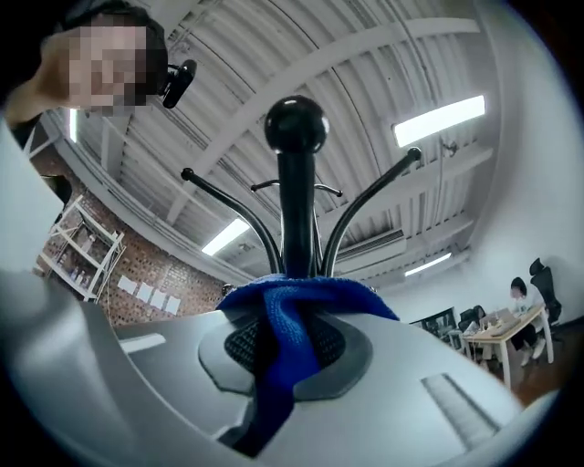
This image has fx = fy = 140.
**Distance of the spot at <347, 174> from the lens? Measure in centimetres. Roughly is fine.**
The spot at <347, 174> sits about 166cm away.

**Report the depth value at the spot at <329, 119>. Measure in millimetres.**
Roughly 1203mm.

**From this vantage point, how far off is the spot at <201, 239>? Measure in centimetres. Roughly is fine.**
It's 284cm away.

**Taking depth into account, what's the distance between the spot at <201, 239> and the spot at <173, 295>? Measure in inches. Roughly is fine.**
Best guess: 52in.

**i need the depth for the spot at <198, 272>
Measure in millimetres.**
Its depth is about 2634mm.

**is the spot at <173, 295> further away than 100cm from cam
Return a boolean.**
true

